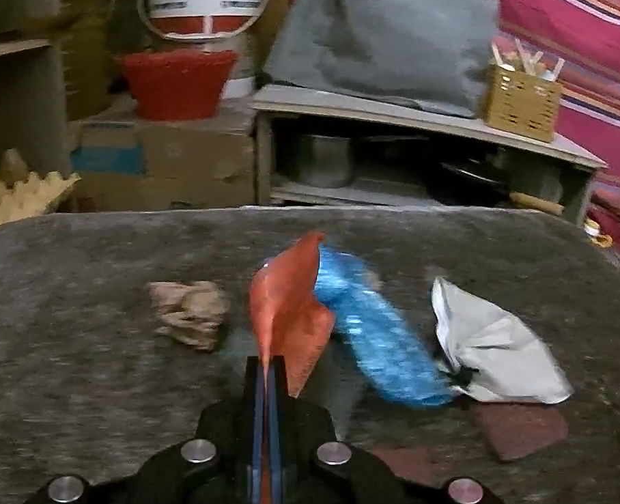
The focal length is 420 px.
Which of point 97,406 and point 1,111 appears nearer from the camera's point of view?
point 97,406

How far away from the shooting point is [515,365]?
24.0cm

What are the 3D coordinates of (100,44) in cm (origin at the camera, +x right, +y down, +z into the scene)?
(-45.1, -47.0, 77.0)

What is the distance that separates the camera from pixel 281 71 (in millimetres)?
936

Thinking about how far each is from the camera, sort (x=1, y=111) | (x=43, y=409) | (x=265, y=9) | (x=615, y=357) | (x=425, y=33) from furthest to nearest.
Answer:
(x=265, y=9) → (x=425, y=33) → (x=1, y=111) → (x=615, y=357) → (x=43, y=409)

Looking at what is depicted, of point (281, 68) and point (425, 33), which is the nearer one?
point (425, 33)

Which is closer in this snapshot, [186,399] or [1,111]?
[186,399]

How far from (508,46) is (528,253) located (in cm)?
87.7

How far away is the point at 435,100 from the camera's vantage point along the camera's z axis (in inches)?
32.78

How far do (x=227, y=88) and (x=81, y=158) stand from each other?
0.375m

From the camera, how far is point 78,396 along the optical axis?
222 mm

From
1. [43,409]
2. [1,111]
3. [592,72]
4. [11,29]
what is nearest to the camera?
[43,409]

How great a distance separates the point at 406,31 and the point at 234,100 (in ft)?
1.333

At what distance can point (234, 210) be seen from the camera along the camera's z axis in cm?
42.9

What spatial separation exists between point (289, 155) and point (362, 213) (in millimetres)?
506

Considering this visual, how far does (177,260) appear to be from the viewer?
353 mm

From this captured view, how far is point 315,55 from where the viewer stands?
901 mm

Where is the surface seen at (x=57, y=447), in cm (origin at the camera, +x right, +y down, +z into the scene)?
(-14.0, 11.1, 18.8)

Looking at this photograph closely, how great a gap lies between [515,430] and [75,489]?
259 millimetres

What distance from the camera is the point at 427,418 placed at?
0.243 meters

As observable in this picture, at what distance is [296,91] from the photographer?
2.913 feet

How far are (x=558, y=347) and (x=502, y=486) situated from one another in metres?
0.154

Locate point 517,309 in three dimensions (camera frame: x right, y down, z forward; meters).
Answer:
(0.190, 0.049, 0.349)
